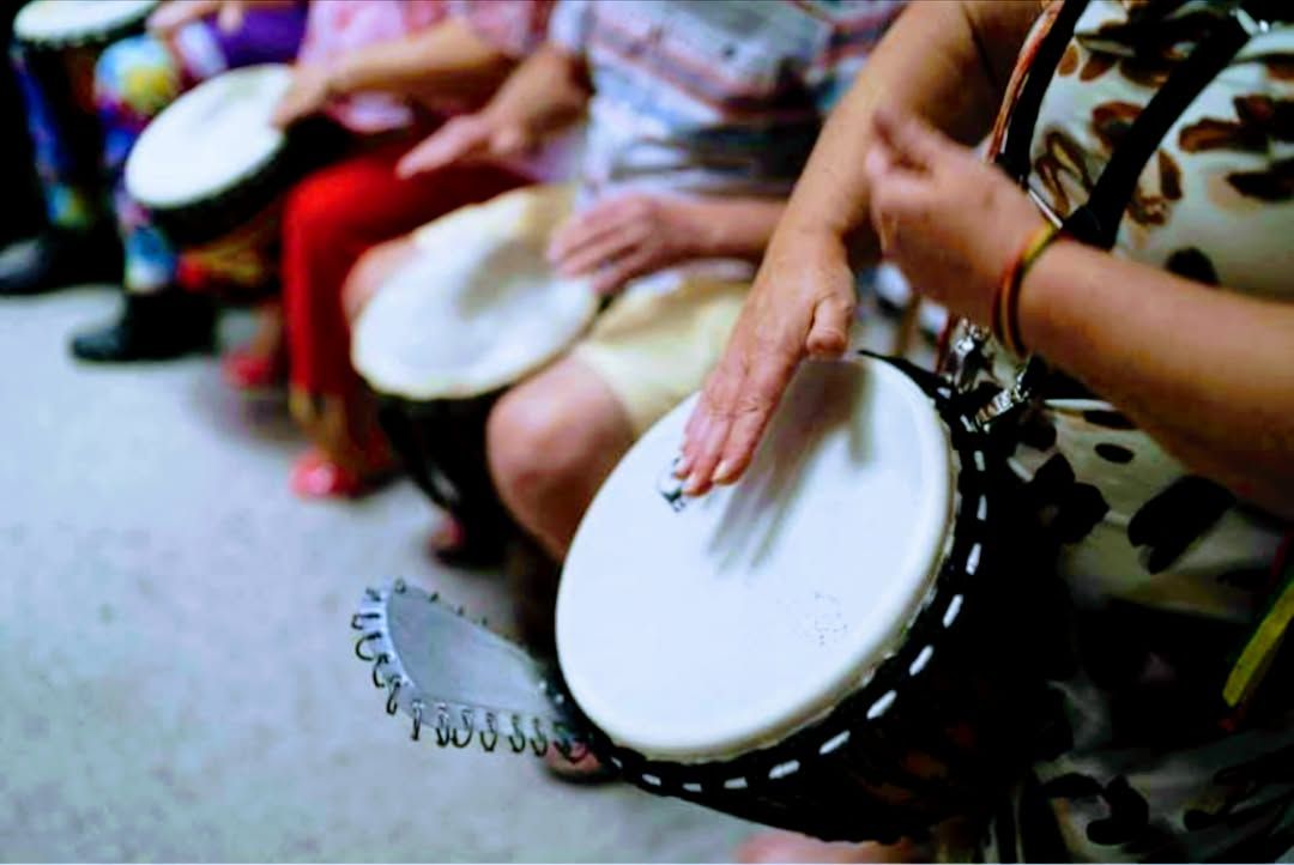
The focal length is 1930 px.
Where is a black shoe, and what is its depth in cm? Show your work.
Pixel: (151, 330)
Endpoints: (73, 349), (213, 314)
Span in pixels = √((213 − 73)² + (349 − 314)²) = 144 px
Physical span ≈ 20.2 cm
Distance = focal length × physical span / span in pixels = 1930 × 20.2 / 144 = 270.7 cm
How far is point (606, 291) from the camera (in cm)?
193.2
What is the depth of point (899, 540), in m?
1.441
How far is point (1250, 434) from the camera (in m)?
1.265
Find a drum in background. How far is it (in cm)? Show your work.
Pixel: (469, 339)
Endpoints: (419, 484), (522, 189)
Span in pixels = √((522 − 419)² + (484 − 189)²) = 312 px
Physical span ≈ 33.1 cm
Distance = focal length × physical span / span in pixels = 1930 × 33.1 / 312 = 204.8 cm
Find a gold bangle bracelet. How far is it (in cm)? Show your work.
Pixel: (1014, 286)
Endpoints: (1001, 342), (1039, 225)
Span in pixels = √((1039 − 1001)² + (342 − 225)²) = 123 px
Physical span ≈ 8.4 cm
Distance = focal length × physical span / span in pixels = 1930 × 8.4 / 123 = 131.8 cm
